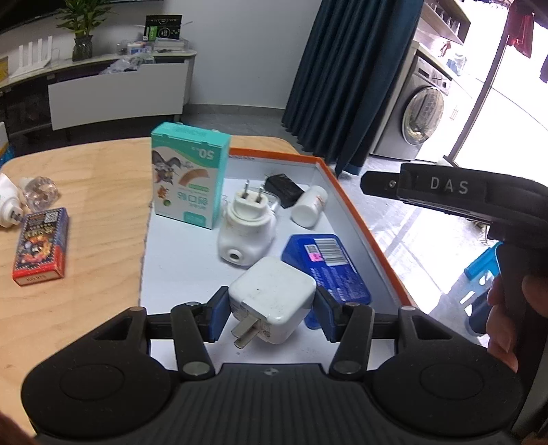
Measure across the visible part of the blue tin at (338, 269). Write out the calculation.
Actual size ≈ 9.0 cm
Edge pixels: (292, 235), (368, 291)
Size in pixels = √((368 - 292)² + (291 - 235)²) = 94 px
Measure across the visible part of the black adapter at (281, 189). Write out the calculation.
Actual size ≈ 3.3 cm
Edge pixels: (275, 197), (291, 179)
Size in pixels = √((291 - 275)² + (197 - 179)²) = 24 px
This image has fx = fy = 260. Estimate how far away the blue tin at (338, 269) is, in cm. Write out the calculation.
Distance = focal length × actual size / size in pixels = 260 × 9.0 / 94 = 24.9 cm
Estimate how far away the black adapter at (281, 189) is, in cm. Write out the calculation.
Distance = focal length × actual size / size in pixels = 260 × 3.3 / 24 = 35.8 cm
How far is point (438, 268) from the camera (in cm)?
100.6
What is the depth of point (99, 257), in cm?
21.3
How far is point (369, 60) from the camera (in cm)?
93.4
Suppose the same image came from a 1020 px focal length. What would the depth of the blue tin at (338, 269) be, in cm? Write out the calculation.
Distance = focal length × actual size / size in pixels = 1020 × 9.0 / 94 = 97.7 cm
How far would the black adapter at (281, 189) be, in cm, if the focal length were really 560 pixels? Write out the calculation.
Distance = focal length × actual size / size in pixels = 560 × 3.3 / 24 = 77.0 cm
